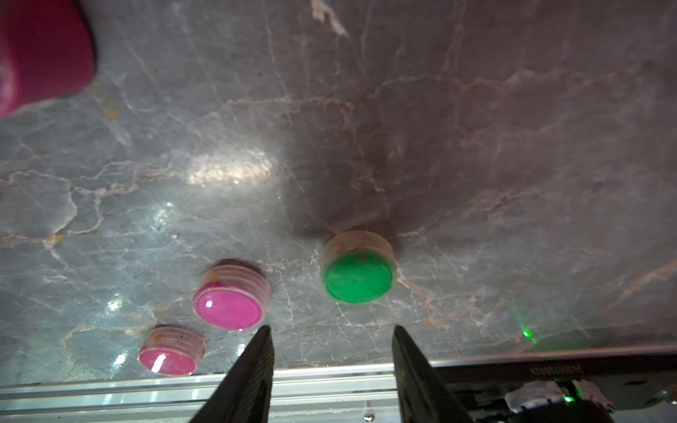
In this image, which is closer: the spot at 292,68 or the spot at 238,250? The spot at 292,68
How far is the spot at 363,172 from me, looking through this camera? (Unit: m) Around 0.086 meters
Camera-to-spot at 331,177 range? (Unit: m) Around 0.087 meters
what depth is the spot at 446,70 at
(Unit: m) Around 0.069 meters
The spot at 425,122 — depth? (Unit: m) Around 0.077 meters
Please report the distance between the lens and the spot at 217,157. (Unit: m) Around 0.082 meters
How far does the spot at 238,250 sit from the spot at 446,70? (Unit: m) Around 0.100 meters
